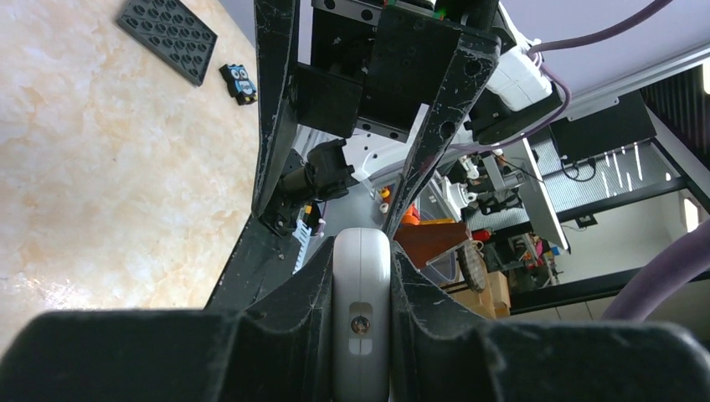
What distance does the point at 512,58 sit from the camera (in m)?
0.364

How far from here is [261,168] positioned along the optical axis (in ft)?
0.668

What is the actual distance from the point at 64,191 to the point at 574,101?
3.004 feet

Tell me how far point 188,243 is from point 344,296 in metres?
0.420

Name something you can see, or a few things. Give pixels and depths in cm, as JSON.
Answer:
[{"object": "black studded plate", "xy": [166, 39], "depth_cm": 52.2}]

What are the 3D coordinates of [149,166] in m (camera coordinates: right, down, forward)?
(-0.263, -0.043, 0.446)

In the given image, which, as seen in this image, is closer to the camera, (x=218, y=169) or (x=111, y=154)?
(x=111, y=154)

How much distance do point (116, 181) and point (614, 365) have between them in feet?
1.570

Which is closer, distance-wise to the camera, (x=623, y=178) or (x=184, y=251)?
(x=184, y=251)

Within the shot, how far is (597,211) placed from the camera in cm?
268.2

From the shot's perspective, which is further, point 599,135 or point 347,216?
point 599,135

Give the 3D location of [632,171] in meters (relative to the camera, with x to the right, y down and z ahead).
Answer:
(1.972, -0.216, 2.597)

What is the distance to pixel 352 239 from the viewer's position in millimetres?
107

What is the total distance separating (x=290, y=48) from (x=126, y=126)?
1.163 feet

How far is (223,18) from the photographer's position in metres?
0.678

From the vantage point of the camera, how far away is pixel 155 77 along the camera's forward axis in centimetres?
49.7

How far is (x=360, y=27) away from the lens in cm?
20.0

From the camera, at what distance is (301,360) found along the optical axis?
6.2cm
